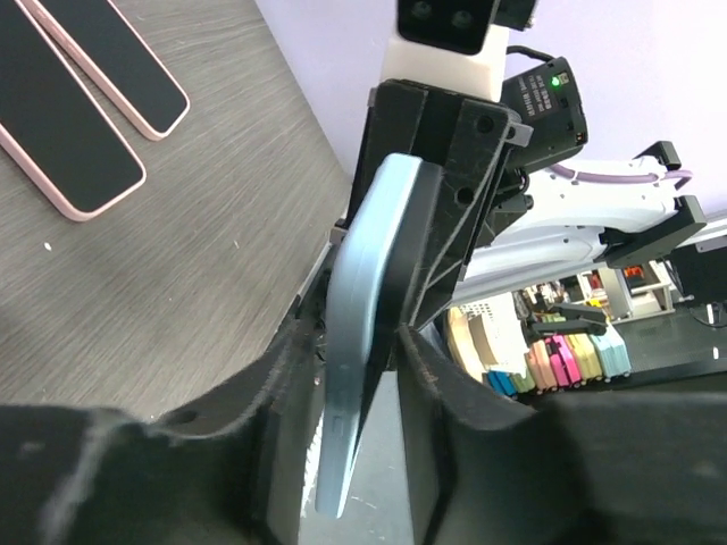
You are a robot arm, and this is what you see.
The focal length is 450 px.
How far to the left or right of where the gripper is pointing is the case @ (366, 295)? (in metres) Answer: right by 0.004 metres
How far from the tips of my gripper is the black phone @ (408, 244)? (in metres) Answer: 0.042 metres
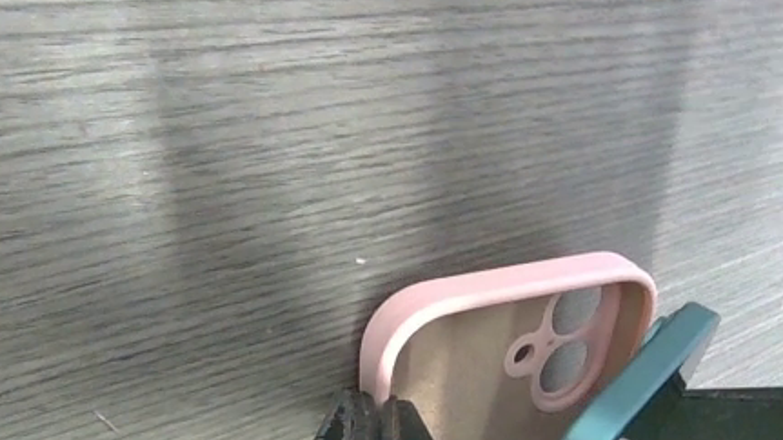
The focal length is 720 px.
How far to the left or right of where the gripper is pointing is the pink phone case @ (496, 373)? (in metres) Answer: right by 0.029 metres
